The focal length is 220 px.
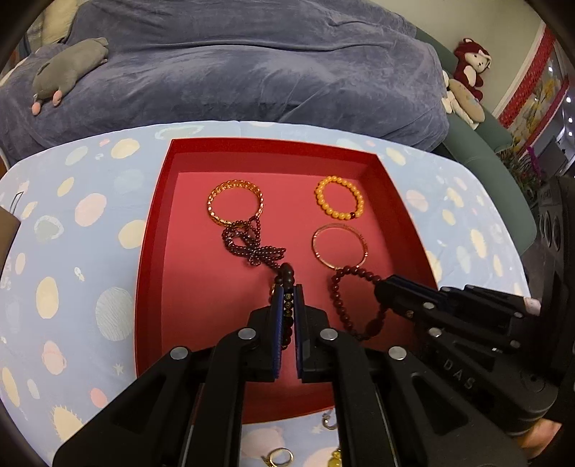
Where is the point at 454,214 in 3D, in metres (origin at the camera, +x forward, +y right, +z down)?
(0.324, 0.307, -0.035)

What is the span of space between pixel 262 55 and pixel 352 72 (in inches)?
15.28

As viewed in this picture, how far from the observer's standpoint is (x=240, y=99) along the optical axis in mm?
601

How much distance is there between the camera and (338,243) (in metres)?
0.227

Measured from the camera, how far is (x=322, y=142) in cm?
32.1

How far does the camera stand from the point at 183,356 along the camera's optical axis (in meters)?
0.060

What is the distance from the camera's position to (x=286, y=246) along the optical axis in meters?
0.211

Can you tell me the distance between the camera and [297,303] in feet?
0.333

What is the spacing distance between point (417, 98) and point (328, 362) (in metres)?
1.188

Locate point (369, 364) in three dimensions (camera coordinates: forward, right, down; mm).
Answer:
(63, 28, 45)

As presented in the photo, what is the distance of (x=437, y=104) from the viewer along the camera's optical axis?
83.8cm

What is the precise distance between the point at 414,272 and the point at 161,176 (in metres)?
0.256

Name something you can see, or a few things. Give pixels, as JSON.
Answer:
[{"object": "maroon bracelet", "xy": [354, 305]}, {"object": "gold chain", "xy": [235, 205]}]

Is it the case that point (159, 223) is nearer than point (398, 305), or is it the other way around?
point (398, 305)

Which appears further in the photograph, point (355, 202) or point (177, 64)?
point (177, 64)

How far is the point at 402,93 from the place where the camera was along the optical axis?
774 mm

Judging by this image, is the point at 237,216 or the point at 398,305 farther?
the point at 237,216

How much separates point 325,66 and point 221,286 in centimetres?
97.5
